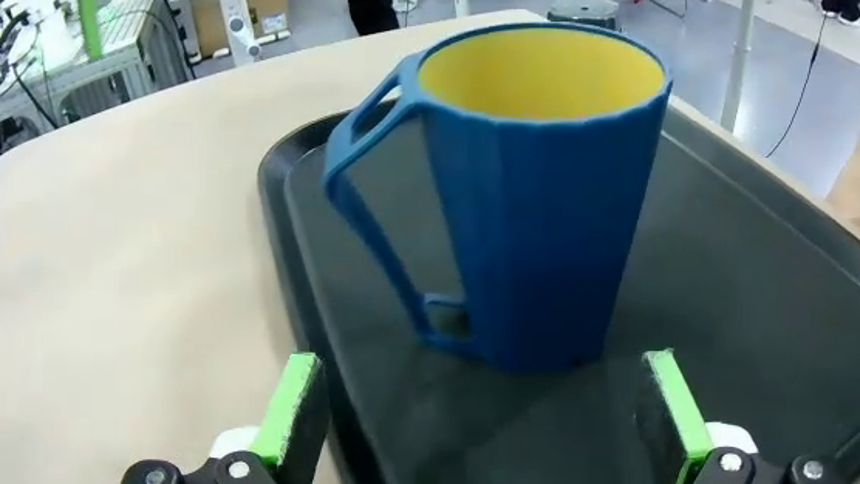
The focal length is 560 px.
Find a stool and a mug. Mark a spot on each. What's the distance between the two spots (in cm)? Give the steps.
Stool: pixel (586, 10), depth ≈ 200.1 cm
Mug: pixel (573, 141), depth ≈ 14.6 cm
Offset across the image ≈ 81.6 cm
Depth offset = 200.1 - 14.6 = 185.5 cm
Distance = sqrt(offset across the image^2 + depth offset^2) = sqrt(81.6^2 + 185.5^2) = 202.7 cm
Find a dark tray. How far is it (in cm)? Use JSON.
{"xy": [803, 342], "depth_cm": 21.7}
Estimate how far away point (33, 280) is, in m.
0.264
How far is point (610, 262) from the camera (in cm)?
18.7
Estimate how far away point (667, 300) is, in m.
0.243
